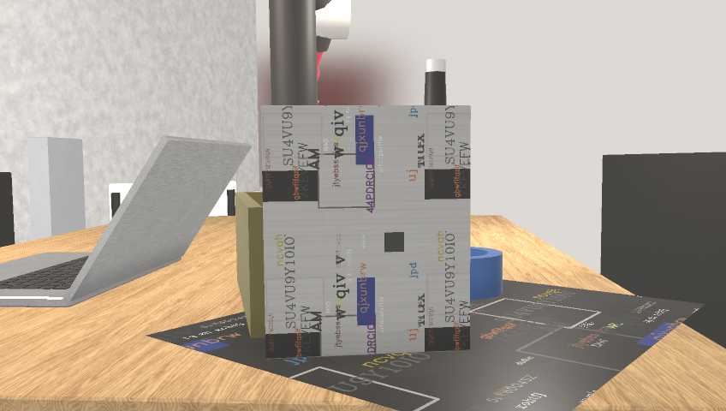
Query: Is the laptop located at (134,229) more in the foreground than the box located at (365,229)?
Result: No
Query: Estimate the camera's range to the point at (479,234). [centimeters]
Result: Approximately 139.2cm
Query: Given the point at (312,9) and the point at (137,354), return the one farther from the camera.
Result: The point at (312,9)
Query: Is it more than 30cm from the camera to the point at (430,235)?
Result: Yes
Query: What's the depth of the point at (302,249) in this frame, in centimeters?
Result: Approximately 52.3cm
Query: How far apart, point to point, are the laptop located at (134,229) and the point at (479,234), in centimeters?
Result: Approximately 81.4cm
